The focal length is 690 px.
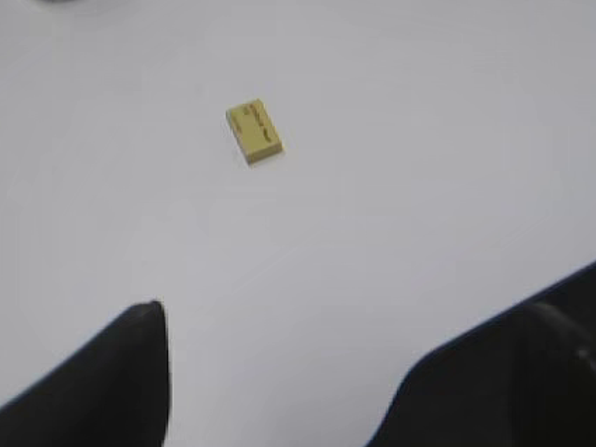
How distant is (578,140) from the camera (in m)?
0.39

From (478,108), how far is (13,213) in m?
0.26

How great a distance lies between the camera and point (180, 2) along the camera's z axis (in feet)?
1.41

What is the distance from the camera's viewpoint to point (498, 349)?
112.4cm

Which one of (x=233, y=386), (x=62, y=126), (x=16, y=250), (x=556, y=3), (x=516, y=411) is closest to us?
(x=516, y=411)

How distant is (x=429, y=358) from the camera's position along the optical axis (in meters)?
0.34

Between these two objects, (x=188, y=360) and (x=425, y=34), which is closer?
(x=188, y=360)

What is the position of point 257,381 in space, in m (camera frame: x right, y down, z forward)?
(-0.019, 0.074, 0.334)

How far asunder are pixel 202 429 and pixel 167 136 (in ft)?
0.52

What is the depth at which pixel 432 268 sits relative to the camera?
35.6 cm

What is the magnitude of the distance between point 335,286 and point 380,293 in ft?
0.07

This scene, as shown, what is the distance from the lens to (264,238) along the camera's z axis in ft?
1.19

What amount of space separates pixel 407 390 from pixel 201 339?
4.10 inches

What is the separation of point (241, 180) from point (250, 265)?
5.0cm

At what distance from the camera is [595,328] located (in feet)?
3.80

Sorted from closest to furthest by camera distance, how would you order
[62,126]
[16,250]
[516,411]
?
1. [516,411]
2. [16,250]
3. [62,126]

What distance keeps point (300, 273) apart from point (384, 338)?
53 millimetres

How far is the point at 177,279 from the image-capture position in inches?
13.98

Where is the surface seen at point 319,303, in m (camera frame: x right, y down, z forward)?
(0.011, 0.040, 0.349)

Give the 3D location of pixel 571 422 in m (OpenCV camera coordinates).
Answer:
(0.037, 0.027, 0.094)

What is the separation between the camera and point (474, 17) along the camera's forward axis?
0.42m

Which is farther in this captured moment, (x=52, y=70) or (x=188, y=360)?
(x=52, y=70)

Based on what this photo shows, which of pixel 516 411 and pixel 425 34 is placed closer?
pixel 516 411
